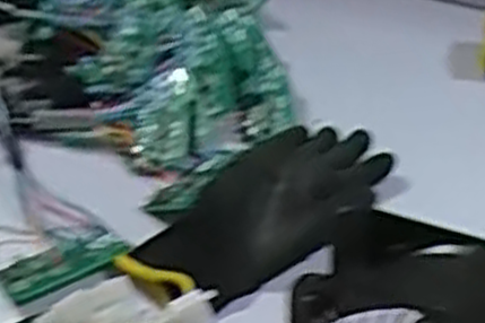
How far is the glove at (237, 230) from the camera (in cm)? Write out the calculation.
Edge pixels: (162, 299), (357, 131)
Physical size ~ 16.9 cm
Size in pixels = sqrt((357 - 162)**2 + (299 - 131)**2) = 257 px
Focal length ~ 910 px
Depth = focal length * physical size / size in pixels = 910 * 16.9 / 257 = 59.8 cm
